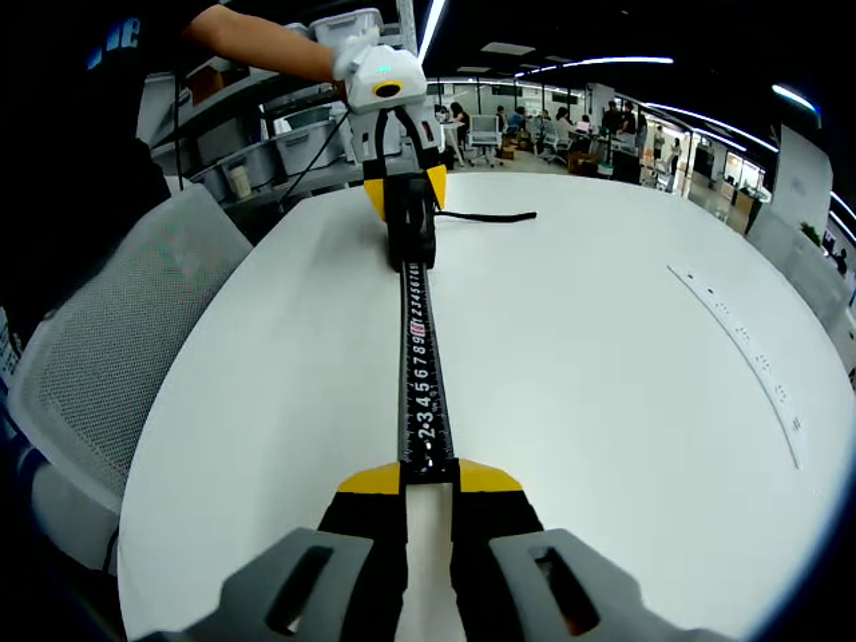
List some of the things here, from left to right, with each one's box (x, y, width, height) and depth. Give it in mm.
gray plastic bin: [191, 165, 42, 38], 1032 mm
gray plastic bin: [219, 140, 63, 49], 1025 mm
metal shelf: [221, 148, 196, 70], 951 mm
gray plastic bin: [273, 120, 71, 55], 1014 mm
gray mesh chair: [468, 115, 34, 52], 3233 mm
gray mesh chair: [539, 120, 32, 42], 3764 mm
cardboard box: [568, 152, 30, 25], 3375 mm

